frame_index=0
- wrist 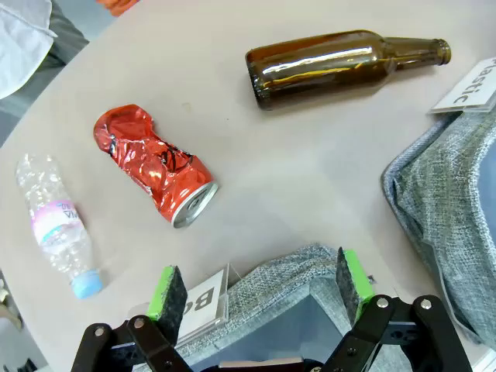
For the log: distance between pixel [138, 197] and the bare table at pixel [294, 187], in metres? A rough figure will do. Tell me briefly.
Looks like 0.15 m.
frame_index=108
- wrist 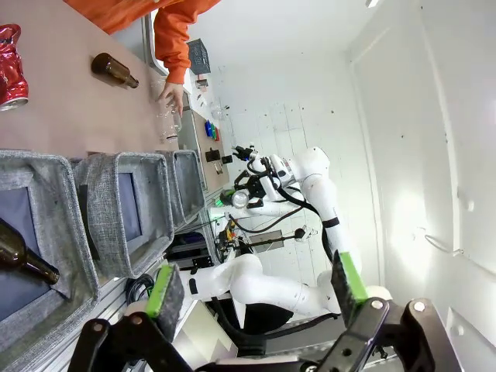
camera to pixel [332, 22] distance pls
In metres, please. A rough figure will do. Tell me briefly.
About 2.52 m from the camera.
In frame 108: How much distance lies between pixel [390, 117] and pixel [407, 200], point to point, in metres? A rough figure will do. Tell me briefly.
roughly 0.93 m
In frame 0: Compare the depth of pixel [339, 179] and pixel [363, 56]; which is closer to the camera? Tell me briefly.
I'd say pixel [363, 56].
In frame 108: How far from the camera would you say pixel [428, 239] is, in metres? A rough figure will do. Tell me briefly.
Looks like 2.37 m.
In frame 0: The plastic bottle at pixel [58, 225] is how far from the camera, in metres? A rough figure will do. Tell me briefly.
Its depth is about 0.22 m.
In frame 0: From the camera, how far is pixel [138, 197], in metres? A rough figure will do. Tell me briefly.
0.26 m, roughly.
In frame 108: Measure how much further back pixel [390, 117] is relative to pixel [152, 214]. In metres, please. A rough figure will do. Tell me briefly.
Pixel [390, 117] is farther by 2.00 m.
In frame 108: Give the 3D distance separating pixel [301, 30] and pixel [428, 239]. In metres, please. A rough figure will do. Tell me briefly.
Somewhere around 2.56 m.
